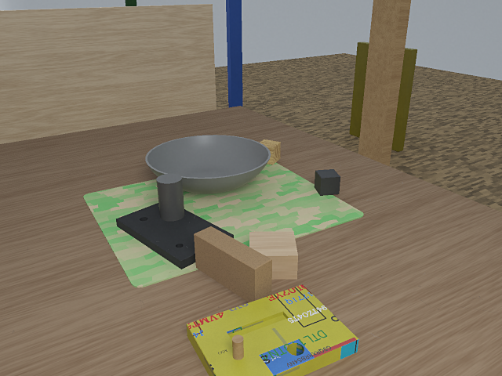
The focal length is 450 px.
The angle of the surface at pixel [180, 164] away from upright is 54 deg.
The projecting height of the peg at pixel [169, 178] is 49 millimeters.
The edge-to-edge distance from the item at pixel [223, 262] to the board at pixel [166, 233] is 9 millimeters.
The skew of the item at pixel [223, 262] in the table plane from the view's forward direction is 44 deg.
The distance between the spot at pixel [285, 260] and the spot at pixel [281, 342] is 102 millimeters.
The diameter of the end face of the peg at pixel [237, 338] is 8 millimeters.
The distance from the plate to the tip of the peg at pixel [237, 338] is 16 millimeters.
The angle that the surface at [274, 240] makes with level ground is 0 deg.
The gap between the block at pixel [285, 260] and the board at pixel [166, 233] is 26 millimeters.
